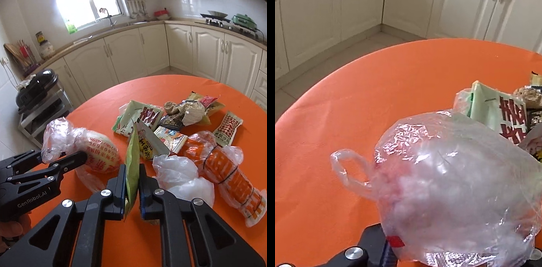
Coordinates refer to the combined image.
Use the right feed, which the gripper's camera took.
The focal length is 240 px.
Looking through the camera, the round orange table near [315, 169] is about 202 millimeters away.
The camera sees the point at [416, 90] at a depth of 281 millimeters.
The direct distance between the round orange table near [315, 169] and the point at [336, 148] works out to 28 millimeters.
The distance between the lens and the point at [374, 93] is 271 millimeters.
